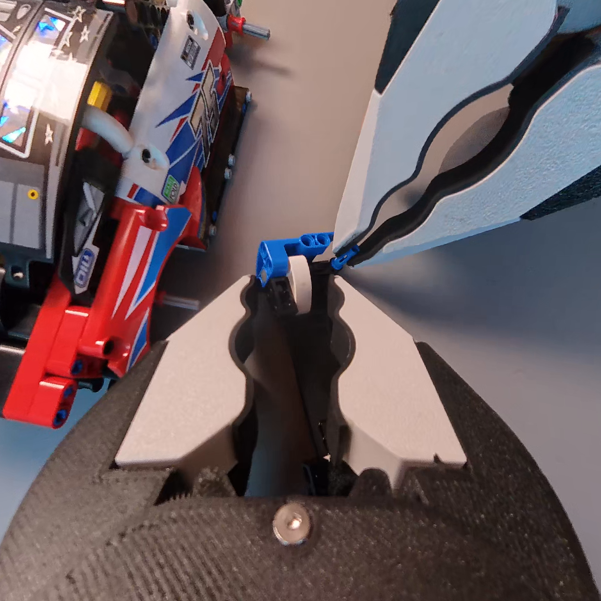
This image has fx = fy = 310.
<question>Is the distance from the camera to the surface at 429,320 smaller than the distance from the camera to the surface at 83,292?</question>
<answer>nope</answer>
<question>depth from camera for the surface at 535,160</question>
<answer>9.1 cm</answer>
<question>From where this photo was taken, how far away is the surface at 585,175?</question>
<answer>9.0 cm</answer>
